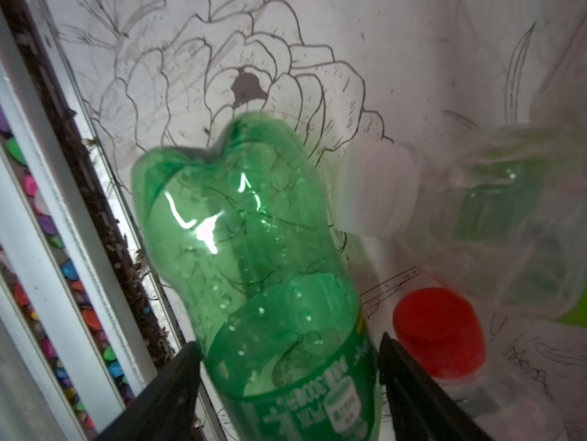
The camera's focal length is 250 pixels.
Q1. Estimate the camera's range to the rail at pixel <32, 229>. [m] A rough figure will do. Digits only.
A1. 0.12

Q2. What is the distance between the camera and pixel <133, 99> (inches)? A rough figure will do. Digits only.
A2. 4

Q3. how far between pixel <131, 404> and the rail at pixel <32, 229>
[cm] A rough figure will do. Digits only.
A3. 11

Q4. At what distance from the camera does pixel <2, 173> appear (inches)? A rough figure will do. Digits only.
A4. 4

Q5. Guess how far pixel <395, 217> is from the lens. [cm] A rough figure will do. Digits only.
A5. 12

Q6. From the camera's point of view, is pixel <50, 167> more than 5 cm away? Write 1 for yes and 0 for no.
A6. 1

